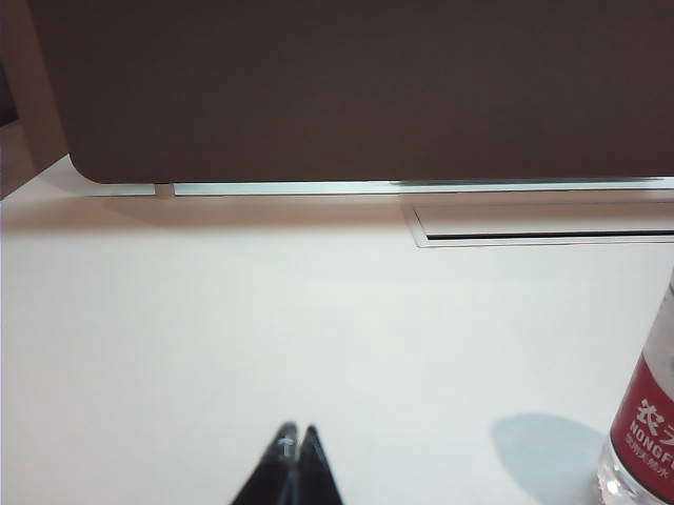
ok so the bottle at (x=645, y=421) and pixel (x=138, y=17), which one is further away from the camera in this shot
Pixel (x=138, y=17) is further.
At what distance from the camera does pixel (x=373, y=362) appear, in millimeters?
Around 346 millimeters.
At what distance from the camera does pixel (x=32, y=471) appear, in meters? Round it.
Somewhere near 0.27 meters.
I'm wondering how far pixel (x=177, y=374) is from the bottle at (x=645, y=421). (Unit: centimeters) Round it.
I get 28 centimeters.
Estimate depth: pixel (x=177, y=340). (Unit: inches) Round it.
The camera is 14 inches from pixel (x=177, y=340).
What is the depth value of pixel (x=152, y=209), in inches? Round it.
Looks like 23 inches.
